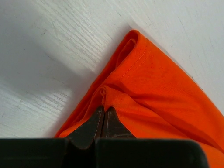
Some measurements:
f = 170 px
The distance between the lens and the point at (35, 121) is 15.2 centimetres.
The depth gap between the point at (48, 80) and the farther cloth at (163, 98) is 5.4 centimetres.
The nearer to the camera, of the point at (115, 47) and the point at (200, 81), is the point at (115, 47).
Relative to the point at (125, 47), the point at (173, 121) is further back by 7.4 centimetres.
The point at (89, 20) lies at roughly 13.4 centimetres from the camera.
